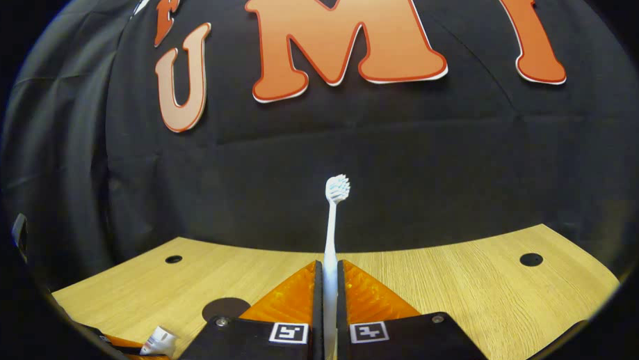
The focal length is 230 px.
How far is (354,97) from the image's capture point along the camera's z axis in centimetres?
36.9

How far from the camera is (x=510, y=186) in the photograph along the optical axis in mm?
338

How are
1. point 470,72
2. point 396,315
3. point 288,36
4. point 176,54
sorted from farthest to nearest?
point 176,54 → point 288,36 → point 470,72 → point 396,315

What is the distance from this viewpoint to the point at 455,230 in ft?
1.349

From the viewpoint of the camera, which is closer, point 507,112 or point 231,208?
point 507,112

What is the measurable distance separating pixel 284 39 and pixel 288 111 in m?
0.174

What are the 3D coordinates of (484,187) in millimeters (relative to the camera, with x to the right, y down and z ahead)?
(332, 24, 358)

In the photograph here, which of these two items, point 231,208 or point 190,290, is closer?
point 190,290

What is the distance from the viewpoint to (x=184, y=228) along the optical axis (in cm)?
64.7

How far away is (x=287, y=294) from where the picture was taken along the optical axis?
10.3cm

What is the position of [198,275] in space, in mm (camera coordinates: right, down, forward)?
(-290, 264, 433)

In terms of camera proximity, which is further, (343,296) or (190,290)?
(190,290)

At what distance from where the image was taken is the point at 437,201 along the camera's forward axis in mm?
399

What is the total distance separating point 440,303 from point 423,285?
0.063m

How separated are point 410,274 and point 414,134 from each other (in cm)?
30.6

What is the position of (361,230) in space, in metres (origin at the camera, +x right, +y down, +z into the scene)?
(0.090, 0.126, 0.468)

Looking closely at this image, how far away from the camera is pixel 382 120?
0.371 metres

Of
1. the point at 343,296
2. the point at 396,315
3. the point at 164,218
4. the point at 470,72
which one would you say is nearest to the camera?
the point at 396,315

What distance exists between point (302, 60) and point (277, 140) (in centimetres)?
19.0

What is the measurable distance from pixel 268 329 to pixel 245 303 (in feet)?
1.191

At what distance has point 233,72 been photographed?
412 millimetres

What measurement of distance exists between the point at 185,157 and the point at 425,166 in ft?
1.938

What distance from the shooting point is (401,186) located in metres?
0.409
